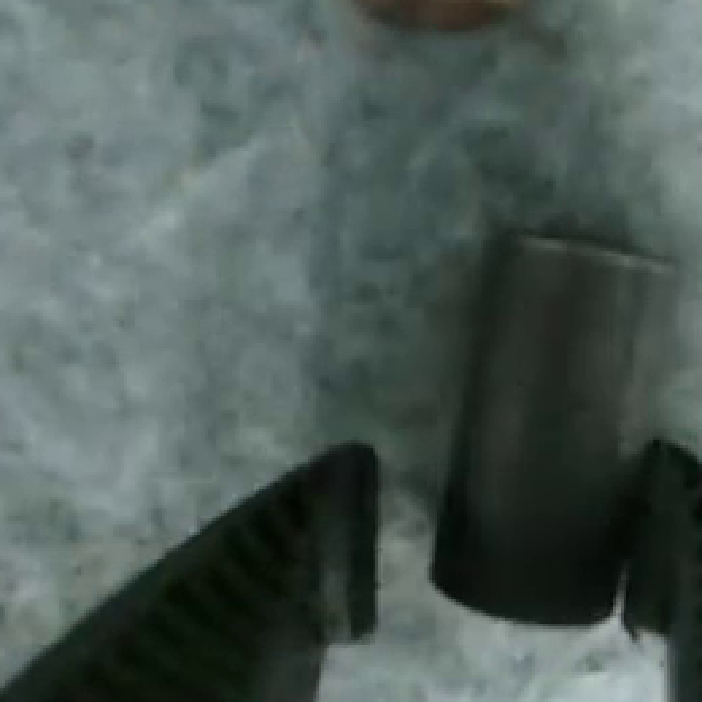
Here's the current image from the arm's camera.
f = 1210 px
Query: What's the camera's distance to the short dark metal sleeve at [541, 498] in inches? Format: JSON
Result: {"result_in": 4.3}
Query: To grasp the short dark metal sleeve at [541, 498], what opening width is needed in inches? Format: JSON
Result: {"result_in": 0.6}
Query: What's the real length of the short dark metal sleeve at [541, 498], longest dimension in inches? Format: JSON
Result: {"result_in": 1.4}
